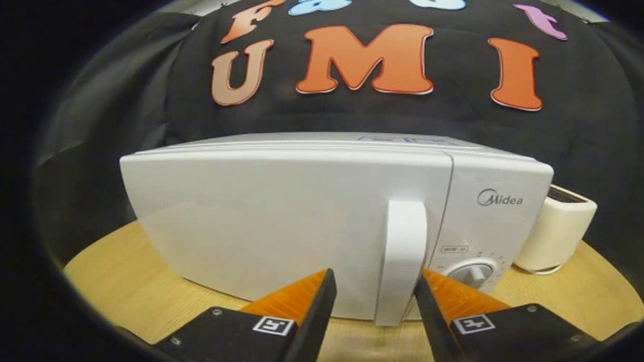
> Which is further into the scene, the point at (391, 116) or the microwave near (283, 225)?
the point at (391, 116)
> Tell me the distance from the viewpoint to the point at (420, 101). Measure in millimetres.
about 541 millimetres
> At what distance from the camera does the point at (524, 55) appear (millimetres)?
about 373 millimetres
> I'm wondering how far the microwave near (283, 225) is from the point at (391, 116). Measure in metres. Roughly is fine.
about 0.52 metres
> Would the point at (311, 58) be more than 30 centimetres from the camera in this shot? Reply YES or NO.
YES
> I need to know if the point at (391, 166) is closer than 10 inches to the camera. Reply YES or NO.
YES
